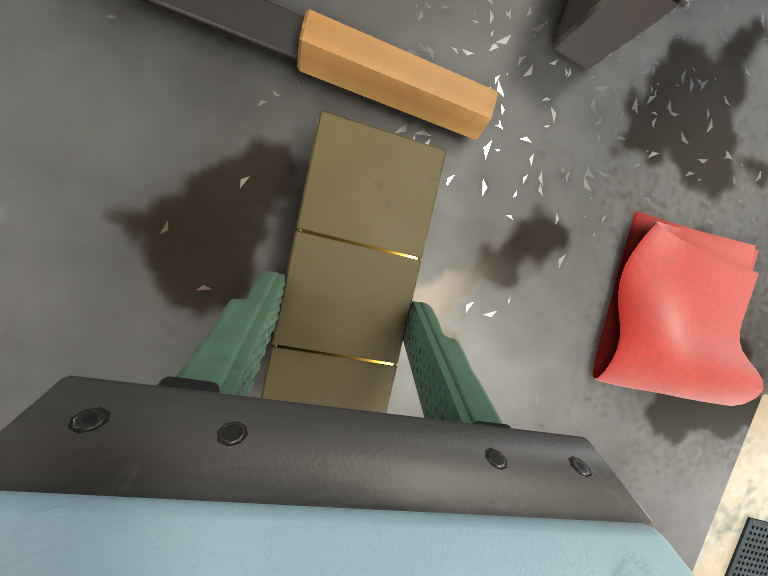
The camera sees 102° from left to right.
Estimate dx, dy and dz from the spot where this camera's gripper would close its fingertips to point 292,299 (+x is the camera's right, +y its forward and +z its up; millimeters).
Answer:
(-24, -10, 3)

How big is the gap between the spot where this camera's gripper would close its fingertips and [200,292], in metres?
0.080

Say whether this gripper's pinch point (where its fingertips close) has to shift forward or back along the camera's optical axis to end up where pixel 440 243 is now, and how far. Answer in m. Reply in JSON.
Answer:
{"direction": "forward", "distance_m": 0.037}

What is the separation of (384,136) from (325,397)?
0.410 feet

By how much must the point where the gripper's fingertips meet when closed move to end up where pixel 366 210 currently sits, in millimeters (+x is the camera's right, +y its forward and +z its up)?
(10, -7, 44)

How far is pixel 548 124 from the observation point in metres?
0.194

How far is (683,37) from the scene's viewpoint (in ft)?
0.680

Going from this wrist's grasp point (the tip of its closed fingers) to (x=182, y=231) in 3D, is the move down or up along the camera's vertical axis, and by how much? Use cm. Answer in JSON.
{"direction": "up", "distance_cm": 3.8}

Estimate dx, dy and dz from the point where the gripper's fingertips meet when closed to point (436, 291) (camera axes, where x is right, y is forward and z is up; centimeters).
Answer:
(5.0, 3.9, 0.6)

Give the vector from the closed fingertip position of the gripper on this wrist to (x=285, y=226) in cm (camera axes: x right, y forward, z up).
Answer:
(-3.6, 1.8, 4.2)

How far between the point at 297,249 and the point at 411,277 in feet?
0.180

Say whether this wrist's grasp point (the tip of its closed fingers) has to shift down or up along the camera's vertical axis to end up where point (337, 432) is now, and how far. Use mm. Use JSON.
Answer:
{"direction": "down", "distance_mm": 18}

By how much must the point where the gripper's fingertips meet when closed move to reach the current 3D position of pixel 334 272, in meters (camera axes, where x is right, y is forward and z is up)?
(-0.005, -0.007, 0.016)

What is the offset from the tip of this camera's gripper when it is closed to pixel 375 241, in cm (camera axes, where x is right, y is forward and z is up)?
(1.4, -0.5, 3.0)

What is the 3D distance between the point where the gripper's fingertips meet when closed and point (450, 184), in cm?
9.7

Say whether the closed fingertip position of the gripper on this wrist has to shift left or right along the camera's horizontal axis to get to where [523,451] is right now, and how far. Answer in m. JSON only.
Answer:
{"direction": "right", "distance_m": 0.048}

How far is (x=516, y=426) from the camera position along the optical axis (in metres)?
0.211

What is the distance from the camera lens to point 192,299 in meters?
0.164

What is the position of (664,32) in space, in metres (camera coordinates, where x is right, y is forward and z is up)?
(0.184, 0.204, 0.167)

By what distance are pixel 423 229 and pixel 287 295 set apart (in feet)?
0.233
